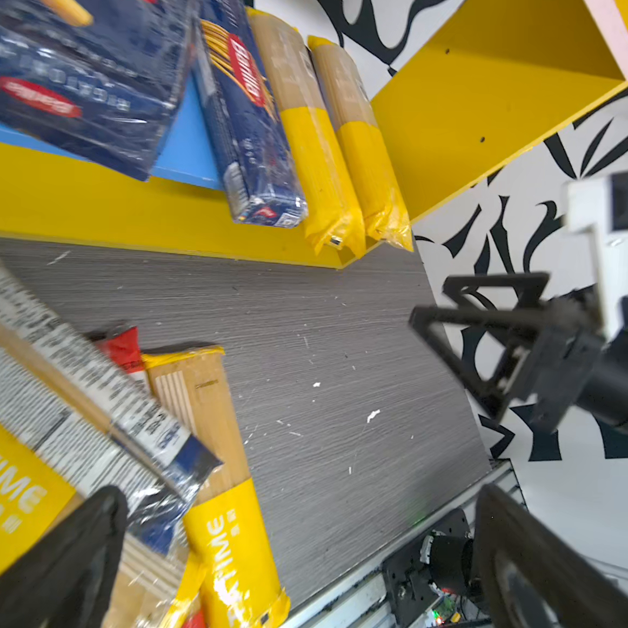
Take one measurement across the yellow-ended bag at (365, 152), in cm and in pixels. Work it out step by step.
True size: about 28.6 cm
Opposite edges: (331, 42), (394, 246)
Size in pixels = sqrt((394 - 331)^2 + (246 - 42)^2) = 214 px
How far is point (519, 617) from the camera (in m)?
0.077
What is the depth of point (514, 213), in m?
0.713
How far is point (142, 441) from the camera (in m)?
0.298
